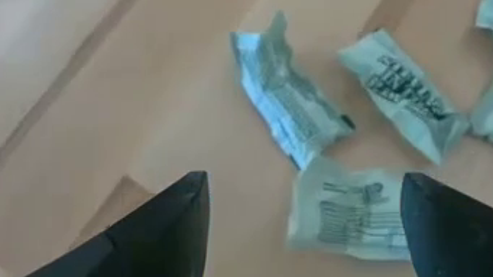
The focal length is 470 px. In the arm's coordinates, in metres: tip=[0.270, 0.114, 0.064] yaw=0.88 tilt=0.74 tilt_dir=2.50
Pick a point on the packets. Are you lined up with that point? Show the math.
Packets: at (347, 212)
Spot straight below the gripper: (302, 226)
Offset right in the image ≈ 0.017 m
Offset up in the image ≈ 0.005 m
Image right, in the arm's axes = (cos(yaw), sin(yaw)) = (cos(0.88), sin(0.88)) = (0.637, 0.771)
Image up, in the arm's axes = (-sin(yaw), cos(yaw)) = (-0.771, 0.637)
Move = offset right × image right + offset up × image up = 0.017 × (0.637, 0.771) + 0.005 × (-0.771, 0.637) = (0.007, 0.016) m
New position = tip + move = (0.270, 0.114) + (0.007, 0.016) = (0.277, 0.130) m
Length of the move = √(0.007² + 0.016²) = 0.017 m
Lined up (within 0.02 m)? 0.017 < 0.02, so yes
